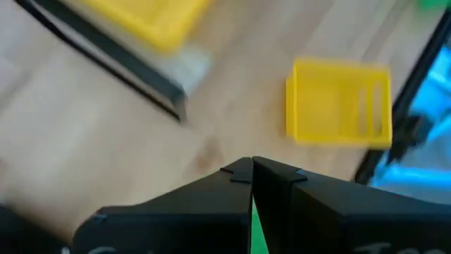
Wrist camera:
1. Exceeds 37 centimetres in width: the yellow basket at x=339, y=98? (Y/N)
N
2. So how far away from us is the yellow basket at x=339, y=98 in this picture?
385 millimetres
